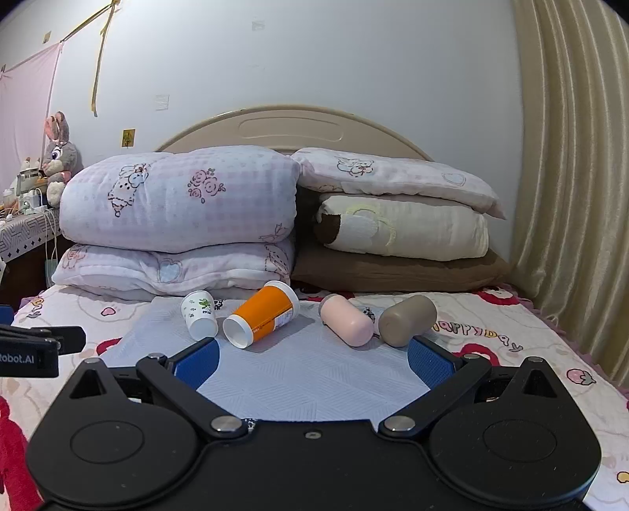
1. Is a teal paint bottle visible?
no
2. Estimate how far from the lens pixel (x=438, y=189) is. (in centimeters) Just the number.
68.6
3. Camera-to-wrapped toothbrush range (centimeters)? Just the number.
not in frame
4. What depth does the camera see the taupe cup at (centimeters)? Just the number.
46.7
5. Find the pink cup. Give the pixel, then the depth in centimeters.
(x=346, y=319), 49.2 cm
